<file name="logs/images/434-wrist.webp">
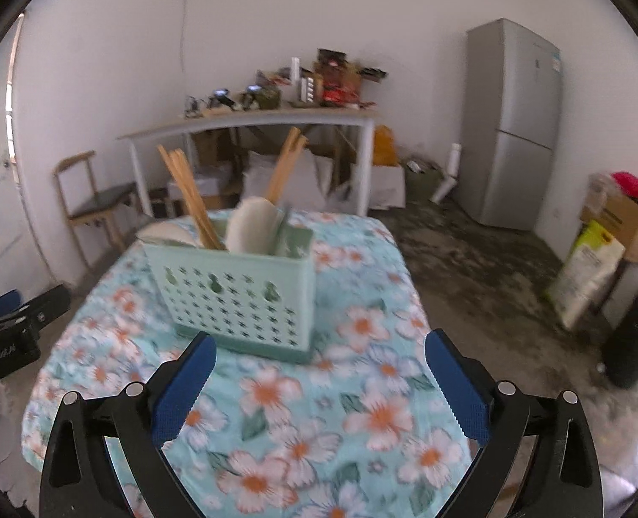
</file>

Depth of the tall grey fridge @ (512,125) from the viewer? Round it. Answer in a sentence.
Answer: It's 4 ft away.
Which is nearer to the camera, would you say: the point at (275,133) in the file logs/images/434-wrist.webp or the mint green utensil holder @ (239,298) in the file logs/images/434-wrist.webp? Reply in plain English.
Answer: Closer: the mint green utensil holder @ (239,298) in the file logs/images/434-wrist.webp
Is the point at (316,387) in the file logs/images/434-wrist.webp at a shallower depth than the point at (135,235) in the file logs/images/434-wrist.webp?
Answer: Yep
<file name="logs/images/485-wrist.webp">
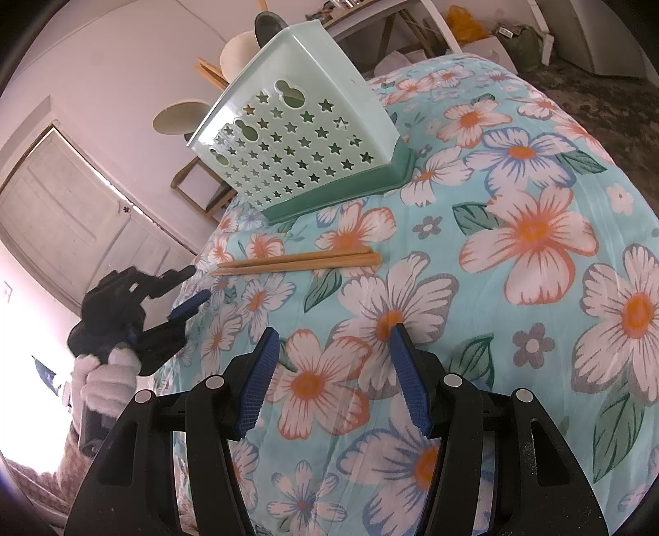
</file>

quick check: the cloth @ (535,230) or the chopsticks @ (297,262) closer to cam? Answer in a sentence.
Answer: The nearer one is the cloth.
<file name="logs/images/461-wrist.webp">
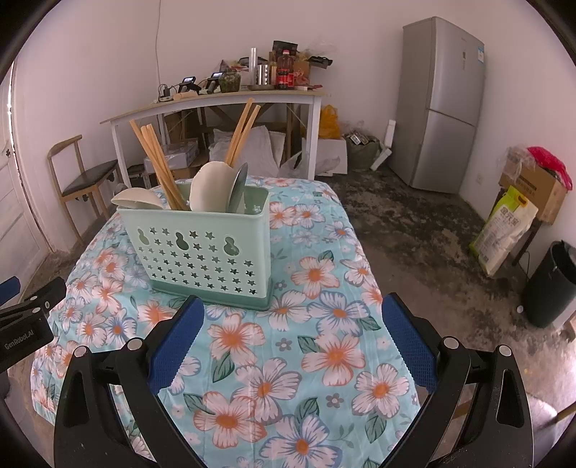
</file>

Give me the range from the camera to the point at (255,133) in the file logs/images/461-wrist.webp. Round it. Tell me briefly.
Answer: Depth: 4 ft.
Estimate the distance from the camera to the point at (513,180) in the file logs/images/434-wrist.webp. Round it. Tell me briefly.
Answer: Roughly 5 ft from the viewpoint.
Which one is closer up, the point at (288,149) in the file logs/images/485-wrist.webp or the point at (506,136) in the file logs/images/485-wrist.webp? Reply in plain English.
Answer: The point at (506,136) in the file logs/images/485-wrist.webp, by the look of it.
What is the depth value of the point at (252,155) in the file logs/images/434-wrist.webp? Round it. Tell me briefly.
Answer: About 5 ft from the camera.
